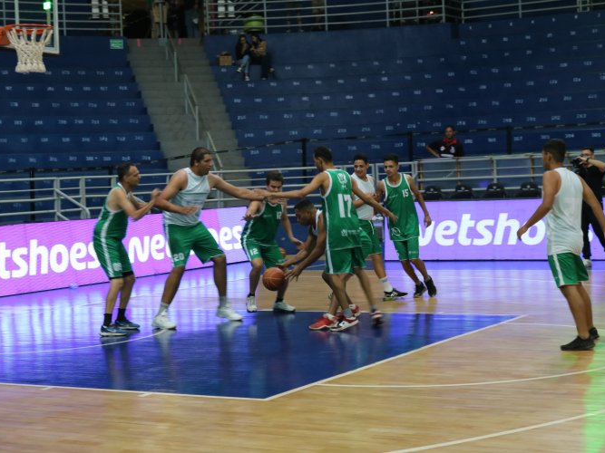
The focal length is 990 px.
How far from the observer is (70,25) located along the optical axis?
94.5 feet

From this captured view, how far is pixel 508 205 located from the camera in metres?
18.3

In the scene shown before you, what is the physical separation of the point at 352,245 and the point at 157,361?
2.51 m

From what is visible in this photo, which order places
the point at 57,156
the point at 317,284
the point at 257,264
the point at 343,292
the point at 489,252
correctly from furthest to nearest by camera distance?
the point at 57,156, the point at 489,252, the point at 317,284, the point at 257,264, the point at 343,292

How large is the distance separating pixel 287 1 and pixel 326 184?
1900 centimetres

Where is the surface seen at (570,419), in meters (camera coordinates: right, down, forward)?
(1.68, 1.21, 6.25)

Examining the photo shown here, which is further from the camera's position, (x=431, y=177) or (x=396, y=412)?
(x=431, y=177)

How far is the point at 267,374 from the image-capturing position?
805 centimetres

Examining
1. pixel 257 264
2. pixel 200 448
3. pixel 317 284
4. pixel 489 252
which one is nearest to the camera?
pixel 200 448

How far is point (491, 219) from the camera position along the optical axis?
1857cm

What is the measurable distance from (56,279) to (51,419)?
31.8 feet

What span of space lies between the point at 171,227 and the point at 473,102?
627 inches

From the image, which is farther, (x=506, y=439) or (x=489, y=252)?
(x=489, y=252)

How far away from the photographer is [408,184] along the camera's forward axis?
13.2 metres

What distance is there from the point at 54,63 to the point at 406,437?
71.7 feet

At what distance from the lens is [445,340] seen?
9591 millimetres

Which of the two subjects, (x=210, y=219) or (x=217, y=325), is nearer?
(x=217, y=325)

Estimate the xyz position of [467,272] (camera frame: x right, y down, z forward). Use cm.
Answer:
(273, 76, 1645)

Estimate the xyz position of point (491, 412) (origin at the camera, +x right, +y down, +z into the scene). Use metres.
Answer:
(1.24, 1.22, 6.52)

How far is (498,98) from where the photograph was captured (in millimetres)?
25214

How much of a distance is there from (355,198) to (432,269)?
463 centimetres

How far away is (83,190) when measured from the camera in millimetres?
17805

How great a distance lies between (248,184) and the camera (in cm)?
2405
